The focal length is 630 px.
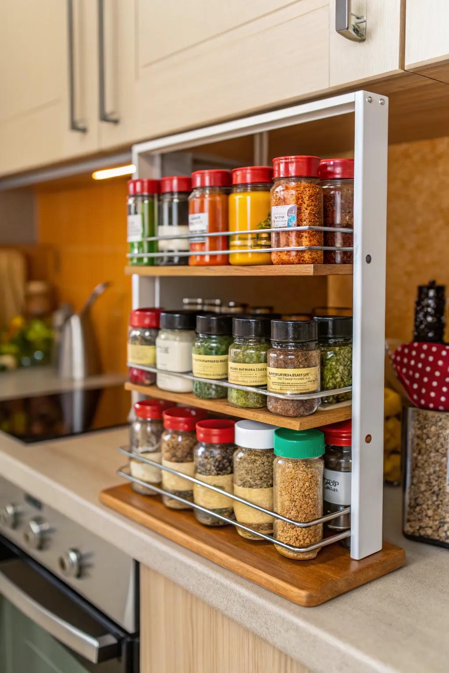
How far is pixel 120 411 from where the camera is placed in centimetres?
161

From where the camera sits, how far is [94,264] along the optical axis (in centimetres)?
218

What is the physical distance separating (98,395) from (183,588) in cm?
103

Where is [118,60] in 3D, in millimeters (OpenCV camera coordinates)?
(-197, -513, 1162)

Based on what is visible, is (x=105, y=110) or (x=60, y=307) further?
(x=60, y=307)

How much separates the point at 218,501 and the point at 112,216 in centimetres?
139

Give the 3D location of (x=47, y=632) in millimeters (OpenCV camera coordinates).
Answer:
(-324, 543, 1145)

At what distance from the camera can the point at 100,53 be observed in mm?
1193

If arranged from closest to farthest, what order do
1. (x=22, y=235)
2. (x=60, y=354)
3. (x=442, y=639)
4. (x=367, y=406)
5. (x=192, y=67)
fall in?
1. (x=442, y=639)
2. (x=367, y=406)
3. (x=192, y=67)
4. (x=60, y=354)
5. (x=22, y=235)

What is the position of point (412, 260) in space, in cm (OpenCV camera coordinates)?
(38, -15, 126)

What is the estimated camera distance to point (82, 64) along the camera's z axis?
4.22 ft

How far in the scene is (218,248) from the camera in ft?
2.92

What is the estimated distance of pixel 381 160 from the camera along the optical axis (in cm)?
76

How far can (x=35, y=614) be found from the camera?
109 cm

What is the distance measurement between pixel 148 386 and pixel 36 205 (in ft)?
5.55

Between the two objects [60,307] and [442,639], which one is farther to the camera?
[60,307]

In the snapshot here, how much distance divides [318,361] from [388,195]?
65 cm

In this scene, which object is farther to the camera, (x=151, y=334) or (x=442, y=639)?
(x=151, y=334)

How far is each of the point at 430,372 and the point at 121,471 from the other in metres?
0.54

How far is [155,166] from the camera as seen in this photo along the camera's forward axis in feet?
3.69

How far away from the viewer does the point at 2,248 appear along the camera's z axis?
2414 mm

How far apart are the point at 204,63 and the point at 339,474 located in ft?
2.12

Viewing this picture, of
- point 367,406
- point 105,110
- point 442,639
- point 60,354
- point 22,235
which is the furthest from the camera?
point 22,235
